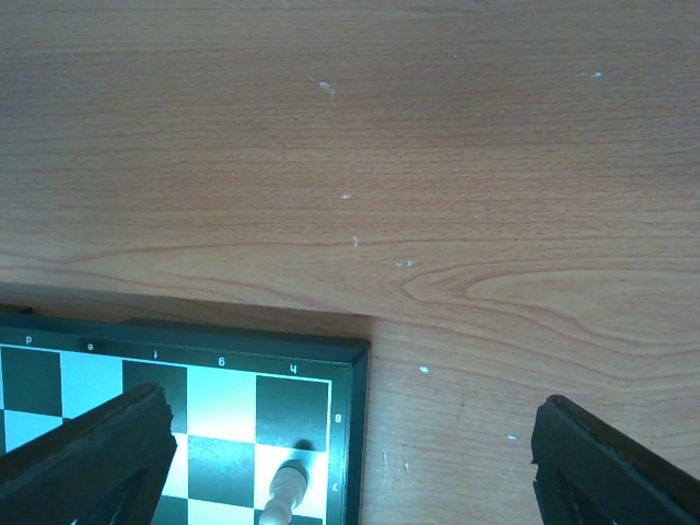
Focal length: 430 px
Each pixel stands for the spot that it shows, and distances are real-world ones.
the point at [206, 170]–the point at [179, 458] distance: 131 mm
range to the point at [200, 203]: 195 mm
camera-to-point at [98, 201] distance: 202 mm
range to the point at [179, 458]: 193 mm
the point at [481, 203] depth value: 176 mm
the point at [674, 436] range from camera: 176 mm
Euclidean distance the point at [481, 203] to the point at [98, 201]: 176 mm
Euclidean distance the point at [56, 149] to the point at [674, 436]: 304 mm
